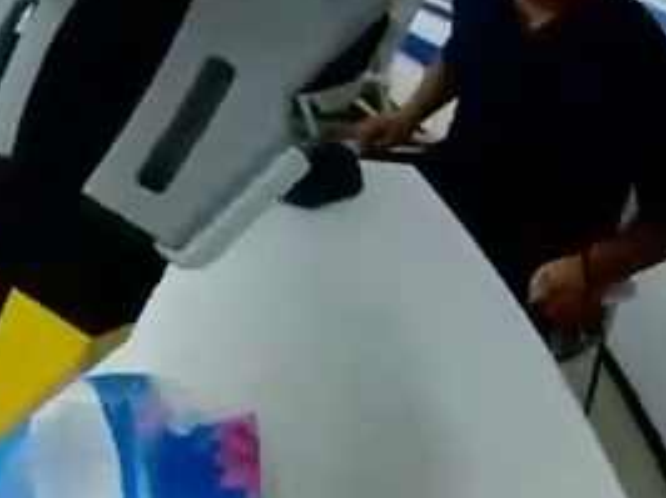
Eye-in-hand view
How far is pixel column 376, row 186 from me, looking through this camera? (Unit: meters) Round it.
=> 0.47
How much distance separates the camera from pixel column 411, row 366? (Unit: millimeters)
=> 291
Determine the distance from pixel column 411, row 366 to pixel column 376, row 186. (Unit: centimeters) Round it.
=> 22
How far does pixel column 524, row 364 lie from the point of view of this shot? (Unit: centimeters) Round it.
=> 32
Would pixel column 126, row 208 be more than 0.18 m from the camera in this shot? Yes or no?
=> no
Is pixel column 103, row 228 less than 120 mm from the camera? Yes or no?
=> yes
